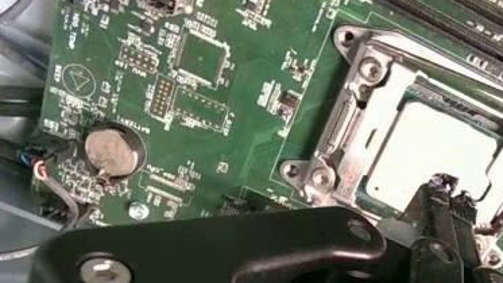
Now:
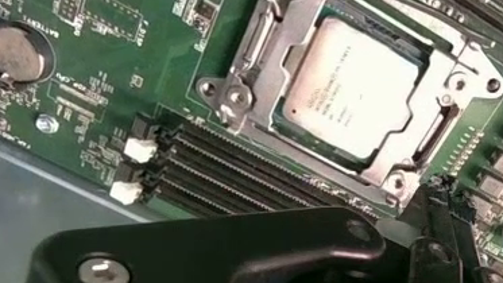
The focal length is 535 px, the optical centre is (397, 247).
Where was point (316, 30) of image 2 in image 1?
[398, 113]
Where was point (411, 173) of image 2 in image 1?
[489, 236]
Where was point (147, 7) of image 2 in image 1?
[233, 100]
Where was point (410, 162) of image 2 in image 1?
[488, 226]
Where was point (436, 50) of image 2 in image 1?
out of view
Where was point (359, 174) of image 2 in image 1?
hidden
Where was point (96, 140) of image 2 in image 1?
hidden
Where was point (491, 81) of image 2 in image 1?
out of view
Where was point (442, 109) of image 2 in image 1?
out of view
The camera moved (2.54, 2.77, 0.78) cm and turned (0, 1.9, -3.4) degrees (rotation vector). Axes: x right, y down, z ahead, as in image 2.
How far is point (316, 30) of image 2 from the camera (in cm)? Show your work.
Match in image 1: (398, 113)
Lens distortion: small
Without the rotation = (398, 113) rotated by (0, -1.9, 3.4) degrees = (388, 113)
Shift in y = 113 - 30 = 83 px
Pixels from centre = 113 - 247 = -134 px
Depth = (focal length · move down - pixels from centre · move ahead) / shift = (535 · 2.77 - (-134) · 0.78) / 83 = (1481.95 - (-104.52)) / 83 = 1586.47 / 83 = 19.1 cm
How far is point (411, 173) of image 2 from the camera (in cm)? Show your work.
Match in image 1: (489, 236)
Lens distortion: small
Without the rotation = (489, 236) rotated by (0, -1.9, 3.4) degrees = (471, 241)
Shift in y = 241 - 173 = 68 px
Pixels from centre = 241 - 247 = -6 px
Depth = (focal length · move down - pixels from centre · move ahead) / shift = (535 · 2.77 - (-6) · 0.78) / 68 = (1481.95 - (-4.68)) / 68 = 1486.63 / 68 = 21.9 cm
